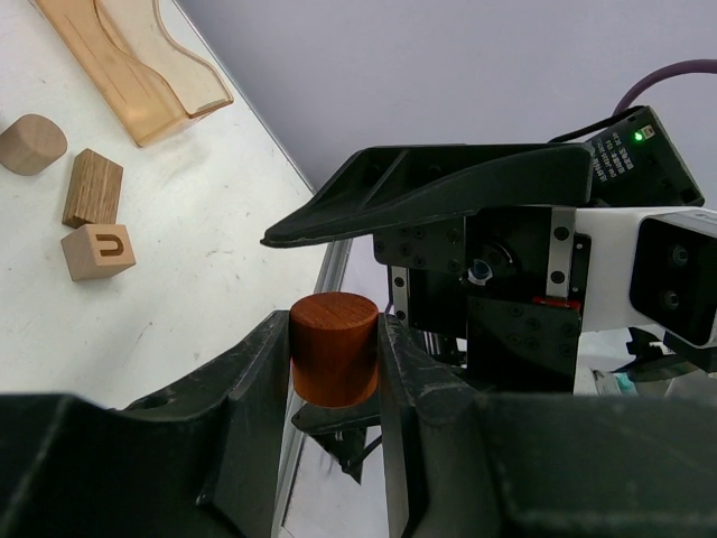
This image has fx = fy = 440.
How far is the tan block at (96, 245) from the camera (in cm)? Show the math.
Real size ≈ 3.8 cm
Opposite edges: (90, 224), (105, 277)
Size in the image = sqrt((105 - 90)^2 + (277 - 224)^2) = 55 px
Distance from the camera = focal length * real size / size in the image = 440 * 3.8 / 55 = 30.4 cm
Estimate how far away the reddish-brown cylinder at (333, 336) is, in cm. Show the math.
Real size ≈ 3.7 cm
Opposite edges: (333, 293), (333, 406)
Size in the image = 406 - 293 = 113 px
Distance from the camera = focal length * real size / size in the image = 440 * 3.7 / 113 = 14.4 cm
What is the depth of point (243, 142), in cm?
52.4
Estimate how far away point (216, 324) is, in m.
0.40
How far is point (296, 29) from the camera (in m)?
0.56
